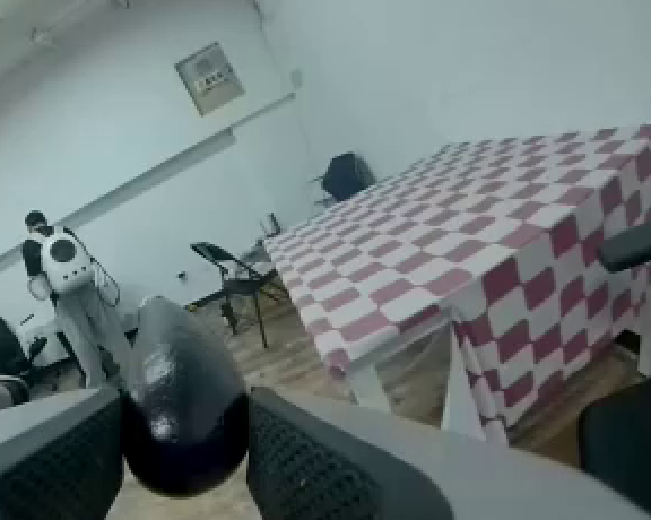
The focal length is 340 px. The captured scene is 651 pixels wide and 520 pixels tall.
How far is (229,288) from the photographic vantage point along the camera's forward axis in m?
2.38

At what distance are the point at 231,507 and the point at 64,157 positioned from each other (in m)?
3.14

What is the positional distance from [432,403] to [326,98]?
2.22m

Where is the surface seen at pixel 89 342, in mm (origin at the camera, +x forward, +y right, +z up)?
(2179, -1749, -701)

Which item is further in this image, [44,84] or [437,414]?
[44,84]

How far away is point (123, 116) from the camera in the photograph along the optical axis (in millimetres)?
2551

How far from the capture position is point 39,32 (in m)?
1.70

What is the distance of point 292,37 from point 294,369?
7.878 ft

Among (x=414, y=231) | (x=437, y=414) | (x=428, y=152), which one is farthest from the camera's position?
(x=428, y=152)

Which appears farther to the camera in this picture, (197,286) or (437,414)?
(197,286)

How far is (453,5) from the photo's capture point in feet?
3.62

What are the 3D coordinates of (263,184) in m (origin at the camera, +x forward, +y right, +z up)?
(3.117, -0.550, 0.701)

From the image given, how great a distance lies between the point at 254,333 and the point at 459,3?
2219 mm

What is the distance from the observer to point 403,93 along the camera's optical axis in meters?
1.75

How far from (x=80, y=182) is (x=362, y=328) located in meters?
3.13

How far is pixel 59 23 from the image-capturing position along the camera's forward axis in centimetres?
189.2

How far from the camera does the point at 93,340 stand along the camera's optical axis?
221.5cm

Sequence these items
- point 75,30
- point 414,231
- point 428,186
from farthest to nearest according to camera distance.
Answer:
point 75,30 → point 428,186 → point 414,231

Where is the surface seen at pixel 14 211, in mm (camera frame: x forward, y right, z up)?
(2419, -3029, 442)

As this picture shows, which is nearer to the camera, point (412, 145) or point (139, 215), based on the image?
point (412, 145)

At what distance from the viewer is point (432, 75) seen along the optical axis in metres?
1.46

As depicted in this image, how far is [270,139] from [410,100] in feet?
5.31

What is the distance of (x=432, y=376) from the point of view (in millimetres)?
1579
